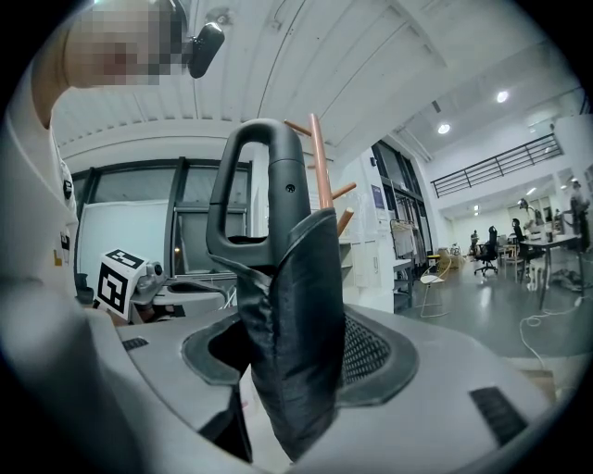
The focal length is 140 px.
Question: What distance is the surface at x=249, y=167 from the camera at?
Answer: 180 cm

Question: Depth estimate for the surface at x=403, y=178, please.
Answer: 410 cm

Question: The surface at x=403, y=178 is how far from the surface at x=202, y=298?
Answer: 595 cm

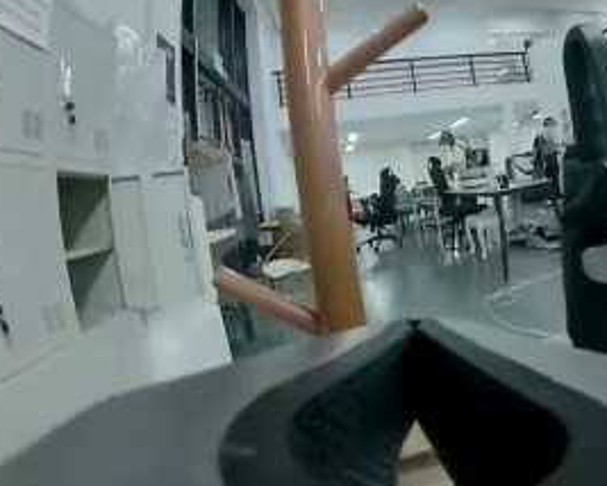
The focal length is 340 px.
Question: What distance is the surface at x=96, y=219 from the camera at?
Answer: 114 cm

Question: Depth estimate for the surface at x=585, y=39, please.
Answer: 13 cm

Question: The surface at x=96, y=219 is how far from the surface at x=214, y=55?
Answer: 377 cm

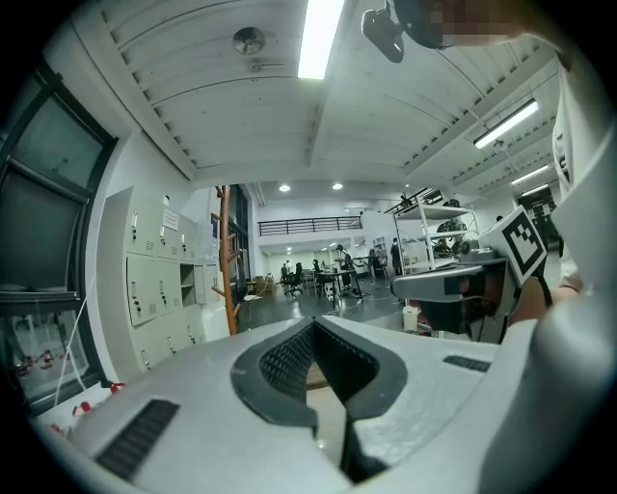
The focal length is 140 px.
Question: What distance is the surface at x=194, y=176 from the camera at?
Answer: 179 cm

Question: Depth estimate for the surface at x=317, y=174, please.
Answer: 218 cm

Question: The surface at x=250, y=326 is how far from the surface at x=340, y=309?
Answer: 180 cm

